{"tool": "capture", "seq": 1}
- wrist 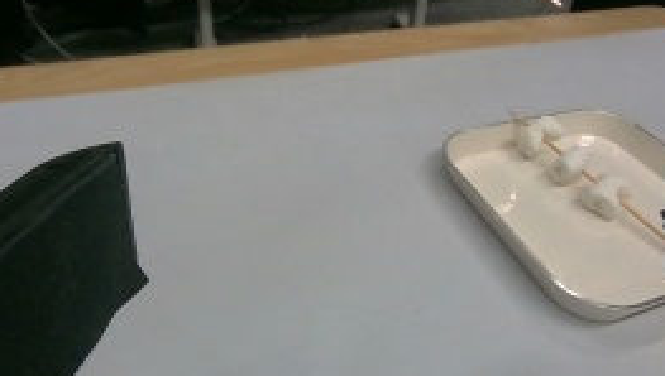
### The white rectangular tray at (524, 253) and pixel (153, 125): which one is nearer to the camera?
white rectangular tray at (524, 253)

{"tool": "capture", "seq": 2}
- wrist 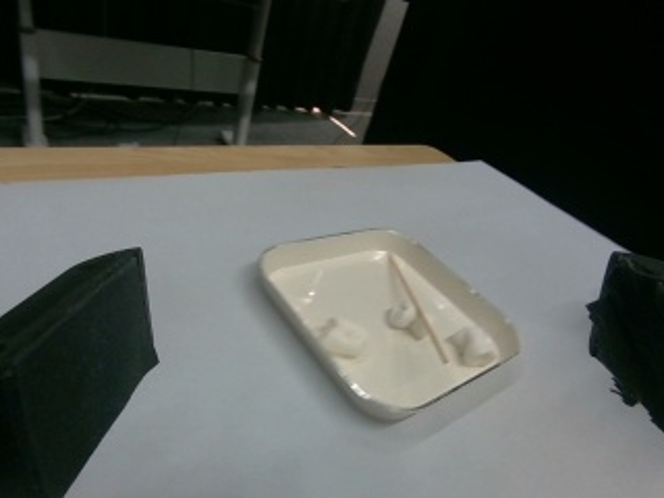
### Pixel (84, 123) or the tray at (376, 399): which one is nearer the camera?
tray at (376, 399)

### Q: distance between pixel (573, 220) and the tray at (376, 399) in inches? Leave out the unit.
18.9

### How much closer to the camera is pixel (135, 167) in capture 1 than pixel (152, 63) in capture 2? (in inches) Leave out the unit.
49.3

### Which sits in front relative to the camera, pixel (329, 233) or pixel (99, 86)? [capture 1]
pixel (329, 233)

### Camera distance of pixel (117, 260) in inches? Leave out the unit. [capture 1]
3.3

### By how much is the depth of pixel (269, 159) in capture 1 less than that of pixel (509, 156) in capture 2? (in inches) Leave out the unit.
29.3

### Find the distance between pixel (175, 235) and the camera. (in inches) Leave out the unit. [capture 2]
13.0

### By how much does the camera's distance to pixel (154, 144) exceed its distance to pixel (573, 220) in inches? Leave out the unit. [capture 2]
46.2

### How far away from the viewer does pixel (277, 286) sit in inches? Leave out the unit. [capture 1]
10.7

